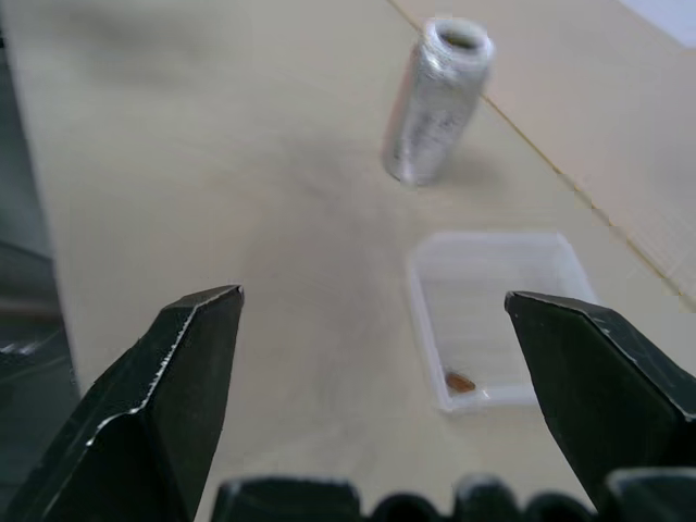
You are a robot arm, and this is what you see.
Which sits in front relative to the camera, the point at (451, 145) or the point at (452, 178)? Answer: the point at (451, 145)
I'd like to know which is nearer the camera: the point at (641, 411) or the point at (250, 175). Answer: the point at (641, 411)
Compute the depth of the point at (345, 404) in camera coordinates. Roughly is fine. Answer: 10 in
